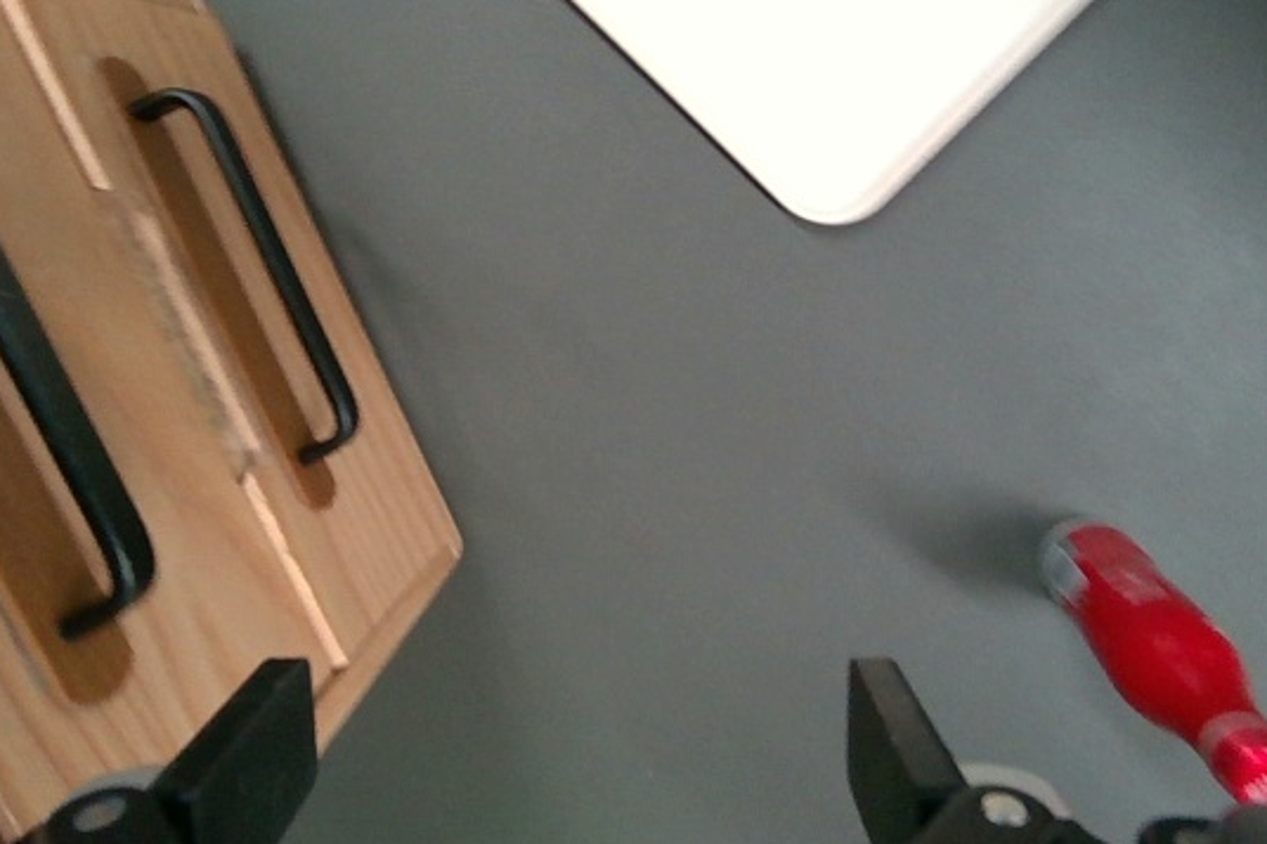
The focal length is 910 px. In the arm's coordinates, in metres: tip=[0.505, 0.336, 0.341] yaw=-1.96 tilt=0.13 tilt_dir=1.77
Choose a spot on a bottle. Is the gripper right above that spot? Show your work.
Bottle: pixel (1173, 658)
Going straight down, the gripper lands at: (684, 328)
Offset right in the image ≈ 0.212 m
Offset up in the image ≈ -0.122 m
Image right, in the arm's axes = (cos(yaw), sin(yaw)) = (cos(-1.96), sin(-1.96)) = (-0.379, -0.925)
Image up, in the arm's axes = (-sin(yaw), cos(yaw)) = (0.925, -0.379)
Move = offset right × image right + offset up × image up = 0.212 × (-0.379, -0.925) + (-0.122) × (0.925, -0.379) = (-0.193, -0.150) m
Goal = tip + move = (0.505, 0.336) + (-0.193, -0.150) = (0.312, 0.186) m
Length of the move = √((-0.193)² + (-0.150)²) = 0.244 m
Lined up (within 0.02 m)? 0.244 ≥ 0.02, so no
